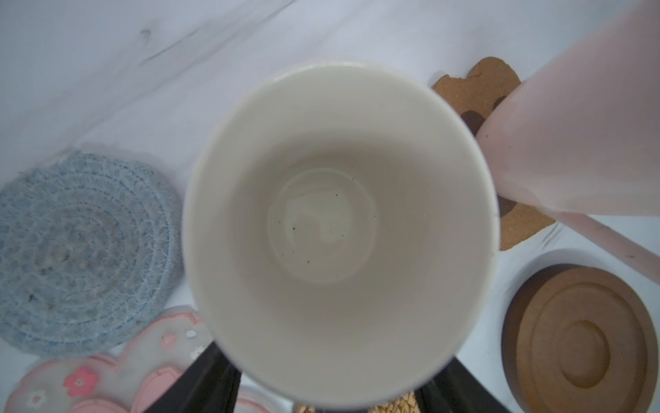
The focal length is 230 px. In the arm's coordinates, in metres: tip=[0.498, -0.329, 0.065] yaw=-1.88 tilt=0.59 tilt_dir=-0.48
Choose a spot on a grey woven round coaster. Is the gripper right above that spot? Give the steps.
Grey woven round coaster: at (92, 261)
Where the gripper would land: (315, 297)
Gap right in the image: about -0.126 m
Gap up in the image: about 0.024 m
Image right, in the arm's axes = (cos(yaw), sin(yaw)) = (cos(-1.88), sin(-1.88)) = (-0.304, -0.953)
Image up, in the arm's axes = (-sin(yaw), cos(yaw)) = (0.953, -0.304)
Move = gap right * image right + gap up * image up = -0.126 * (-0.304, -0.953) + 0.024 * (0.953, -0.304) = (0.061, 0.113) m
Target = tip + move = (0.498, -0.329) + (0.061, 0.113) = (0.559, -0.216) m
Distance to move = sqrt(0.061^2 + 0.113^2) = 0.128 m
Lined up (within 0.02 m)? 0.128 >= 0.02, so no
